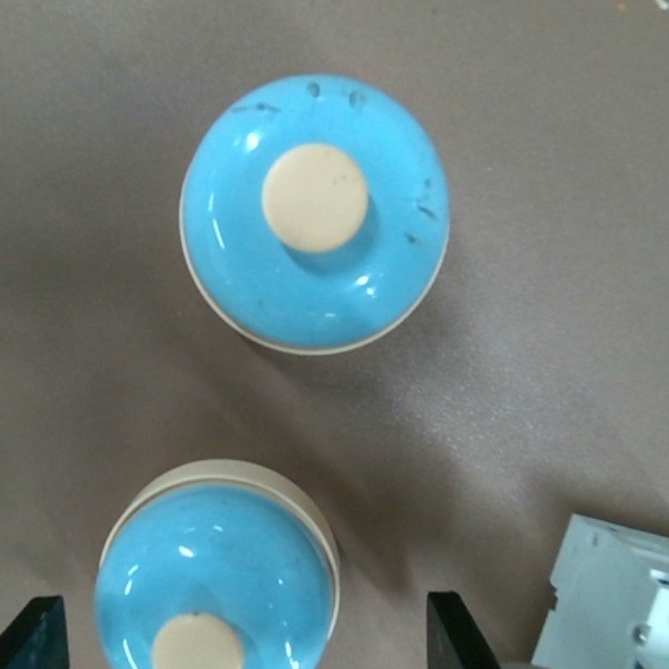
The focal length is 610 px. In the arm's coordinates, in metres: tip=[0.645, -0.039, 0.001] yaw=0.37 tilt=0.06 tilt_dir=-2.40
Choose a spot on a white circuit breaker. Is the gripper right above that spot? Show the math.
White circuit breaker: at (657, 617)
Where the gripper would land: (246, 604)
Gap right in the image ≈ 0.087 m
Gap up in the image ≈ 0.018 m, after correcting for the viewing angle (in raw pixels, the point is below the landing spot)
Image right, in the arm's axes = (cos(yaw), sin(yaw)) = (cos(0.37), sin(0.37)) = (0.932, 0.362)
Image up, in the arm's axes = (-sin(yaw), cos(yaw)) = (-0.362, 0.932)
Move = gap right · image right + gap up · image up = 0.087 · (0.932, 0.362) + 0.018 · (-0.362, 0.932) = (0.075, 0.048) m
Target = tip + move = (0.645, -0.039) + (0.075, 0.048) = (0.720, 0.009) m
Length of the move = √(0.075² + 0.048²) = 0.089 m
Lined up (within 0.02 m)? 0.089 ≥ 0.02, so no
